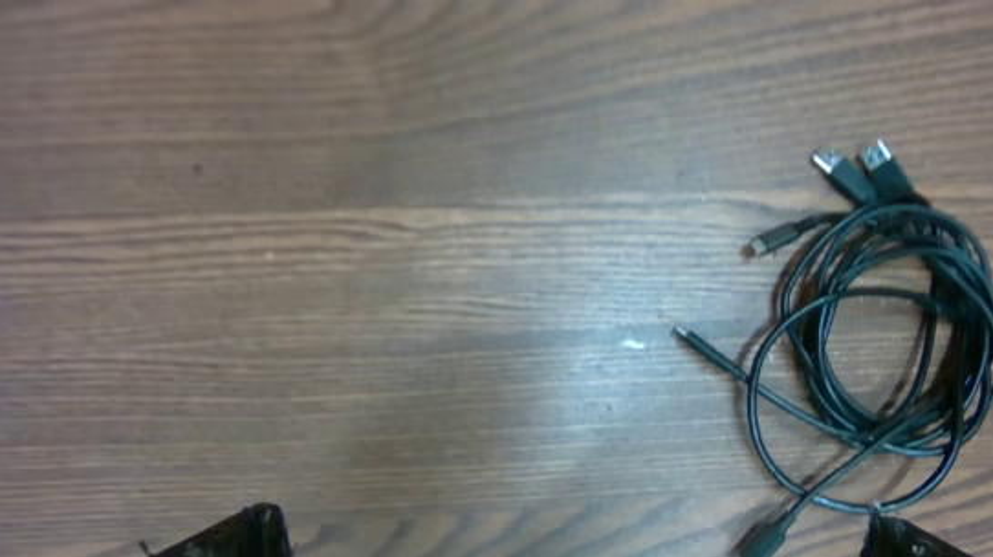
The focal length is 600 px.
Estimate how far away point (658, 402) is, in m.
0.32
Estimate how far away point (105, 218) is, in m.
0.31
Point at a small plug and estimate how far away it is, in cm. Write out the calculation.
Location: (887, 174)
Edge pixels: (868, 149), (903, 200)
Apparent size = sqrt((903 - 868)^2 + (200 - 149)^2) = 62 px
Actual size: about 3.6 cm
Depth = focal length * actual size / apparent size = 600 * 3.6 / 62 = 34.8 cm
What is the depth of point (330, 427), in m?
0.31
